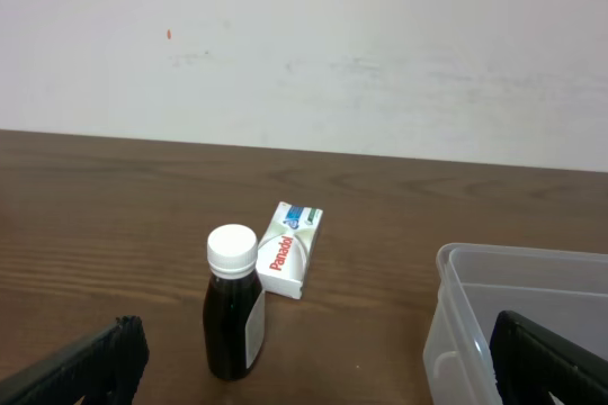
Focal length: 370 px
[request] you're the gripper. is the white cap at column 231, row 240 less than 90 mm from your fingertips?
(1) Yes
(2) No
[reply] 2
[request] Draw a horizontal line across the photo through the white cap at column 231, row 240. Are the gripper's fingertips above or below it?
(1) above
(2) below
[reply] 2
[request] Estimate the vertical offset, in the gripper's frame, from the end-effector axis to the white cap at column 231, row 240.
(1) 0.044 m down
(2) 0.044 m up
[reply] 1
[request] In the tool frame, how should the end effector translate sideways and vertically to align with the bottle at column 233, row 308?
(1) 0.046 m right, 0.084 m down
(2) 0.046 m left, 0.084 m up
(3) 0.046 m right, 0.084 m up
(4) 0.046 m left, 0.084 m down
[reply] 4
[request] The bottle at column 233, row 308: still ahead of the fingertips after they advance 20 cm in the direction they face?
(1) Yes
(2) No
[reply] 2
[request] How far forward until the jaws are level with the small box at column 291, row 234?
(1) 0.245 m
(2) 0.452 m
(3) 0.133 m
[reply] 1
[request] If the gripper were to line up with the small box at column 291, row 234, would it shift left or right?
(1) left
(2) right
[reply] 1
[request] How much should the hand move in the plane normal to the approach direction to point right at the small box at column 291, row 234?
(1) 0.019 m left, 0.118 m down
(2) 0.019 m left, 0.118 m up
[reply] 1
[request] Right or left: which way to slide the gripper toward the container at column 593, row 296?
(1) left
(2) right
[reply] 2
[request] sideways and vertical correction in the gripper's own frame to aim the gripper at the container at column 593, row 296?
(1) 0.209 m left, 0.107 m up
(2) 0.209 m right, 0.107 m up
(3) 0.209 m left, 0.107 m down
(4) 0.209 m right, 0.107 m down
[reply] 4
